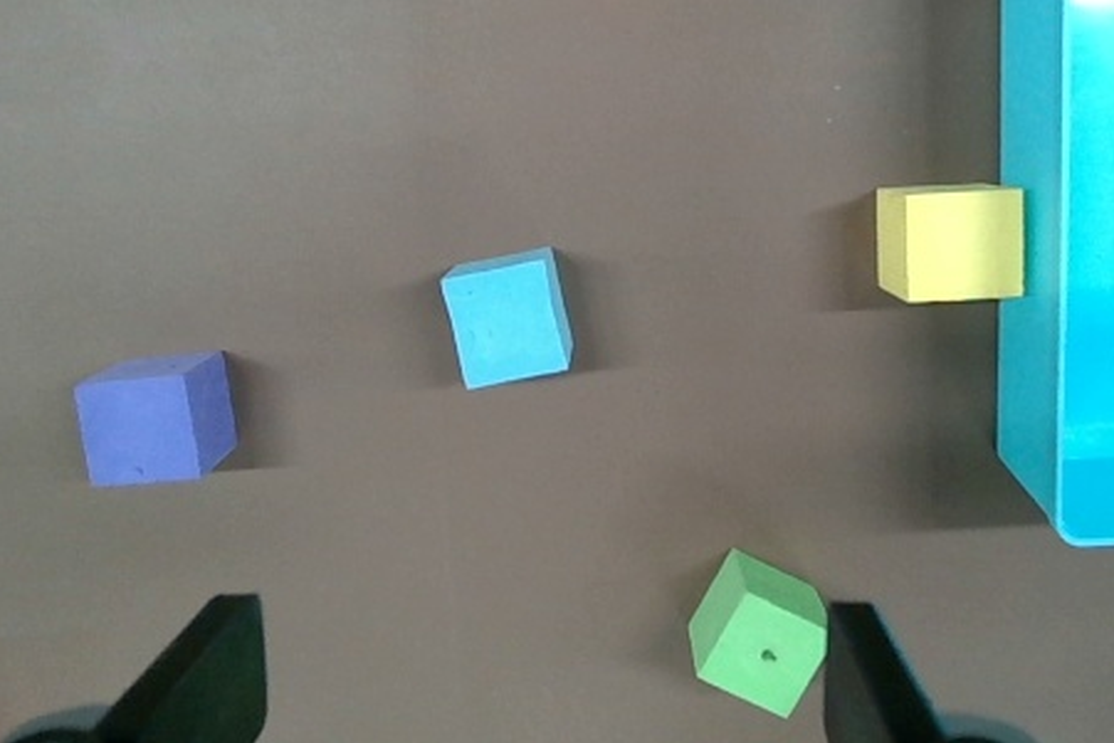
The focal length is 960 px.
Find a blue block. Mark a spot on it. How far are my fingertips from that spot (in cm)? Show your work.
Where the fingertips would meet: at (553, 623), depth ≈ 16.4 cm
Blue block: at (502, 302), depth ≈ 51.8 cm
Forward = object depth − fingertip depth = 51.8 − 16.4 = 35.4 cm
Right of the fingertips ≈ -5.1 cm
Down from the fingertips ≈ -4.5 cm
Distance = √(forward² + right² + down²) = √(35.4² + (-5.1)² + (-4.5)²) = 36.0 cm
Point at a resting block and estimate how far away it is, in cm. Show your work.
Location: (762, 623)
Edges: (731, 691), (788, 576)
Size in pixels = √((788 − 731)² + (691 − 576)²) = 128 px
Actual size ≈ 7.5 cm
Distance from the camera = focal length × actual size / size in pixels = 960 × 7.5 / 128 = 56.2 cm
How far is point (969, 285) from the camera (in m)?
0.519
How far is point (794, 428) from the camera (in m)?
0.591
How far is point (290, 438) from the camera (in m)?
0.589
